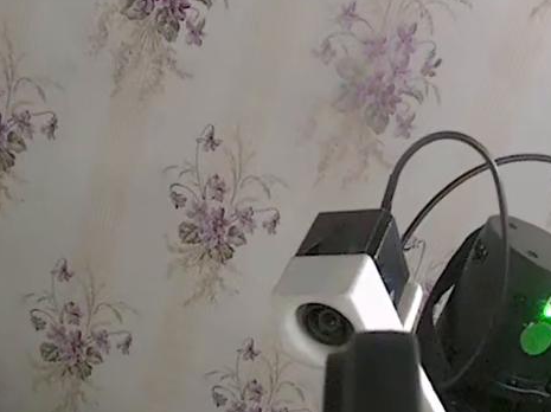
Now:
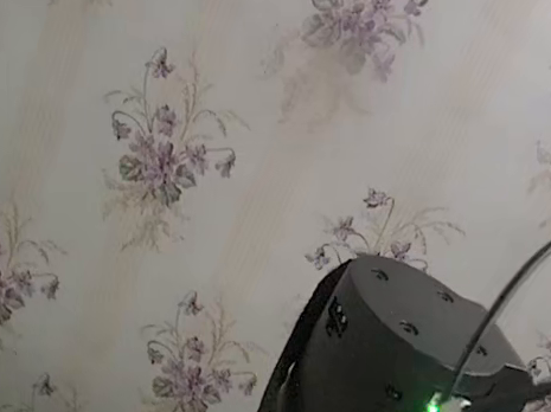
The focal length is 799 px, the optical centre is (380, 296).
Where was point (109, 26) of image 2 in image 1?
[163, 111]
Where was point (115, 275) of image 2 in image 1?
[180, 329]
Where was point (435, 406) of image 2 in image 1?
moved
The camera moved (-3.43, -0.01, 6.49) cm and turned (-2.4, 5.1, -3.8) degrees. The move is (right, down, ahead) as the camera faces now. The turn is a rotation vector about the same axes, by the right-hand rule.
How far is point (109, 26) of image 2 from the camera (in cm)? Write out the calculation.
Match in image 1: (163, 111)
Lens distortion: small, but non-square pixels can throw off triangulation
Depth ≈ 68.6 cm
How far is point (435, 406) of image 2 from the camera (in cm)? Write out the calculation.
Match in image 1: it moved, so can't triangulate
Depth ≈ 24.0 cm
